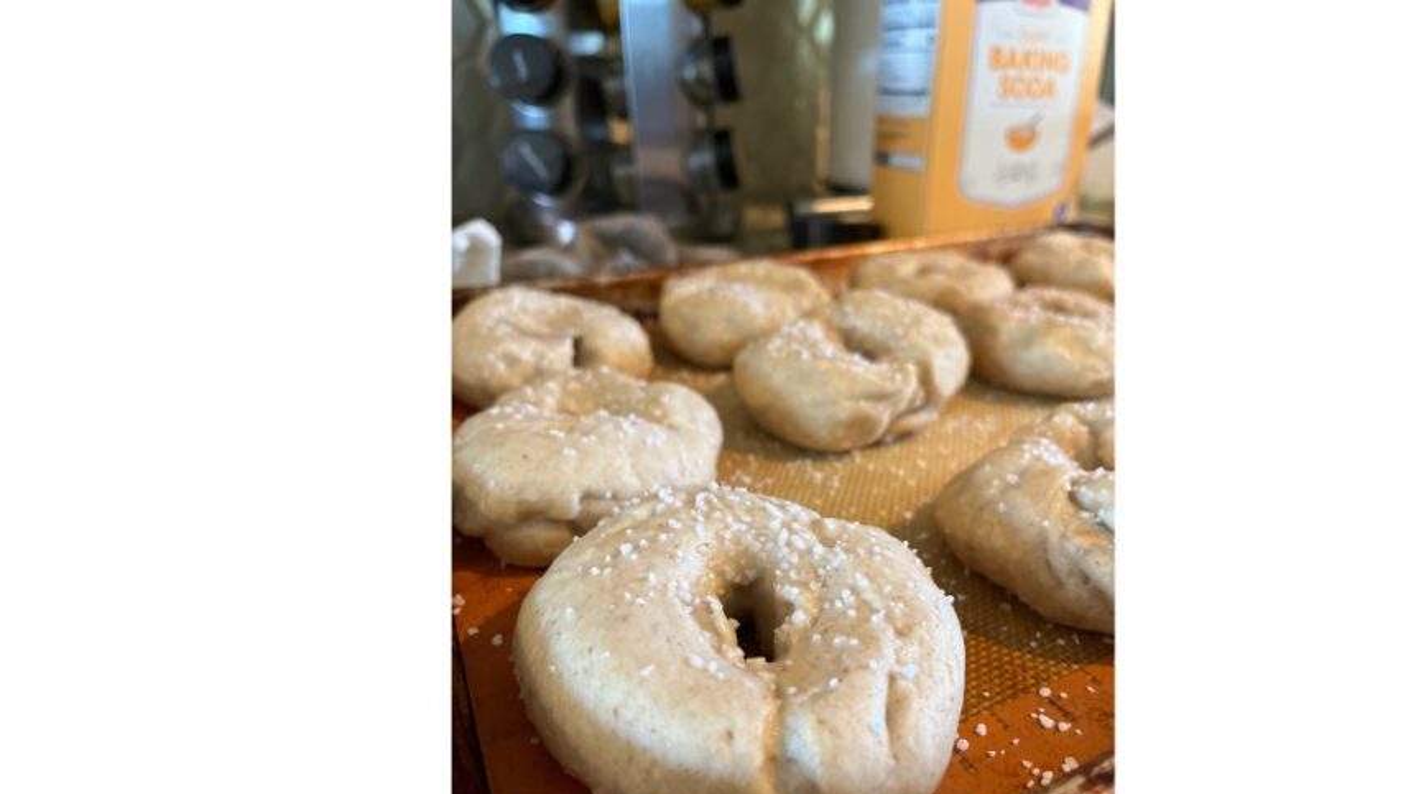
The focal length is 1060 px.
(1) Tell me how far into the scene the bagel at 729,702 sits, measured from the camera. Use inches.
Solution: Roughly 8.4 inches
